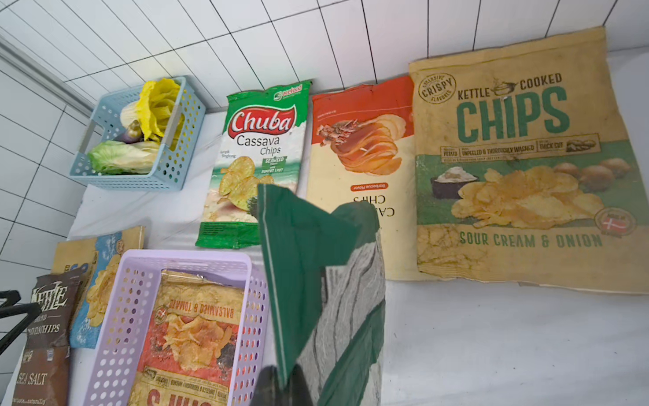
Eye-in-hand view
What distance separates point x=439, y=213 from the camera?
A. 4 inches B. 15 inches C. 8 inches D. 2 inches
B
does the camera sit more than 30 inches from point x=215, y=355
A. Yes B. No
B
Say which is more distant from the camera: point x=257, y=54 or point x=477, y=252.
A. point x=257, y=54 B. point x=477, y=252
A
